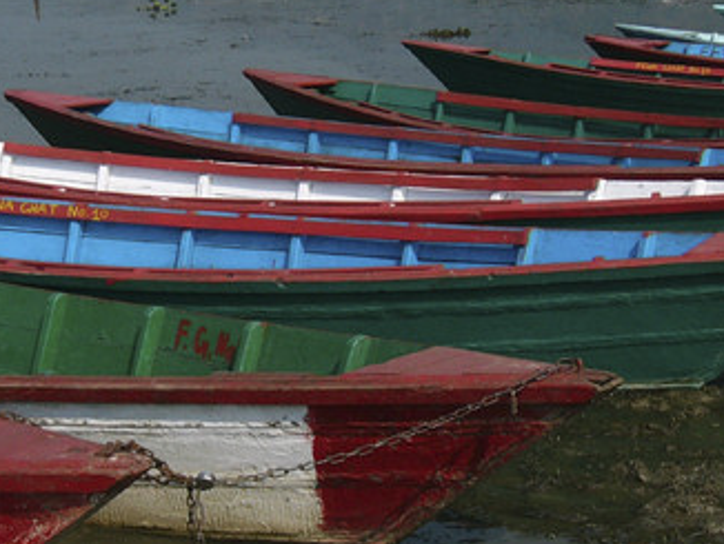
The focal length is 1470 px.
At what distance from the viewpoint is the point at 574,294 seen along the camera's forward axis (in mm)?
9716

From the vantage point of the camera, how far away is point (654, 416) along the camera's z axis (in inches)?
406

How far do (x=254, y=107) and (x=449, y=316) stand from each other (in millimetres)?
14967

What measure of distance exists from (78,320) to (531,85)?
1135 cm

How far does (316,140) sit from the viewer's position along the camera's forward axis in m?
15.6

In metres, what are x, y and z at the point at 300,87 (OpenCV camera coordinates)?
(-0.72, -2.18, 17.27)

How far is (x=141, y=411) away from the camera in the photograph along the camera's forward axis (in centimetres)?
792

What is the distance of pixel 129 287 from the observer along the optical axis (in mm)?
10249

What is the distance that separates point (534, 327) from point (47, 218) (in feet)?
13.7

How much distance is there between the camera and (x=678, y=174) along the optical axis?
39.2ft

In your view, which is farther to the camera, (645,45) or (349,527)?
(645,45)

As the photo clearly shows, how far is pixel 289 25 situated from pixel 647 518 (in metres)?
29.4

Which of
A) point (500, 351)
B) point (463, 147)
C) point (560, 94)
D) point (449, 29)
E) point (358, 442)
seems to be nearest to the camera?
point (358, 442)

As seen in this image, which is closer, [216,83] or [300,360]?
[300,360]

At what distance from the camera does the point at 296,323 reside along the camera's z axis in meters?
10.1

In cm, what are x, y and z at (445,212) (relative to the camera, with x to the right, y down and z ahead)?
(64, -46, 1120)

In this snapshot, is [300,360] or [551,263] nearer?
[300,360]

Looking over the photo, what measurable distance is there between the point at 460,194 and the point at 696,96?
22.4ft

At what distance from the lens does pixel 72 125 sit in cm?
1530

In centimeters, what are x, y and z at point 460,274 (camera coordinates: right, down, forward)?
(65, 1, 965)

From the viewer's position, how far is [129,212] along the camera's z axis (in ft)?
37.3

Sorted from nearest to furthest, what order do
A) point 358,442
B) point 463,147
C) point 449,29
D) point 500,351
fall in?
point 358,442 → point 500,351 → point 463,147 → point 449,29

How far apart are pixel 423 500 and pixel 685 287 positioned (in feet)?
9.03
